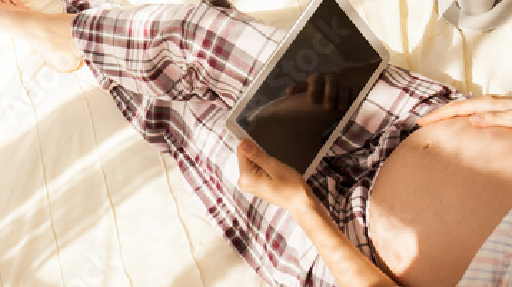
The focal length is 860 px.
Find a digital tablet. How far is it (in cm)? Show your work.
Location: (311, 83)
Endpoints: (268, 152), (355, 12)
Apparent size = √((355 − 268)² + (152 − 12)²) = 165 px
Actual size ≈ 24.8 cm
Distance = focal length × actual size / apparent size = 860 × 24.8 / 165 = 129.3 cm
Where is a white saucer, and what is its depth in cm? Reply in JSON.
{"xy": [481, 19], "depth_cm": 147.4}
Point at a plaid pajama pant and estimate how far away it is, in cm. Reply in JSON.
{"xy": [190, 127], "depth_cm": 144.3}
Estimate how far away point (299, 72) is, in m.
1.280
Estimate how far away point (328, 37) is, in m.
1.291
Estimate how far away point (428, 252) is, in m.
1.214
